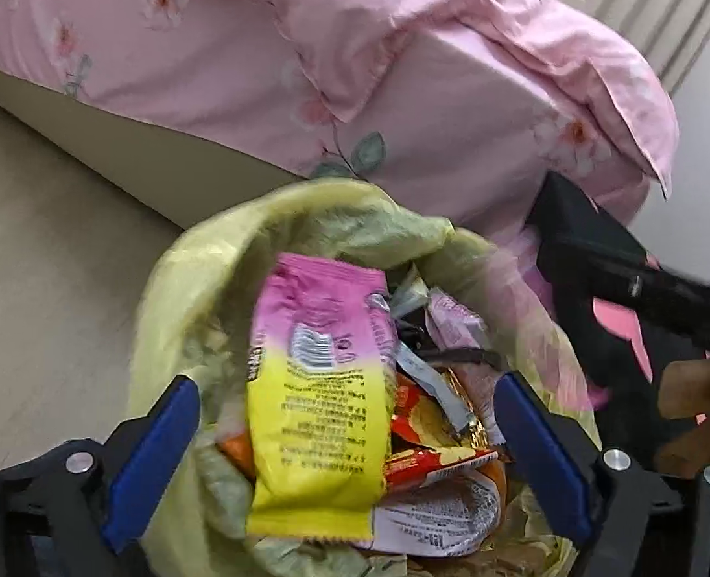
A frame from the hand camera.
How much distance separates the camera from the pink floral duvet at (349,23)? I need it in mm. Use a full sentence.
The camera is separated from the pink floral duvet at (349,23) by 348 millimetres.
Tell me the distance from the viewpoint to the yellow bag at (194,283). I need it in mm. Use a full sentence.
From where the picture was taken, the yellow bag at (194,283) is about 138 millimetres away.
Which is farther out, pixel (128,488) or pixel (347,341)? Use a full sentence.
Of pixel (128,488) and pixel (347,341), the camera is farther from pixel (347,341).
Is pixel (656,240) at a shallower depth than pixel (237,34)?
Nope
how far between the pink floral duvet at (349,23) and the yellow bag at (194,283)
I need it in mm. Use a full sentence.
Measured point to point, the pink floral duvet at (349,23) and the yellow bag at (194,283) are 348 millimetres apart.
Camera-to-pixel (648,441) range? I need it in mm. Use a full sentence.
Pixel (648,441) appears at a camera distance of 179 millimetres.
In terms of depth, which comes first from the camera: pixel (657,142) or pixel (334,156)? Use a full sentence.
Comparing how far pixel (657,142) and pixel (334,156) are from the camera, the nearer is pixel (657,142).
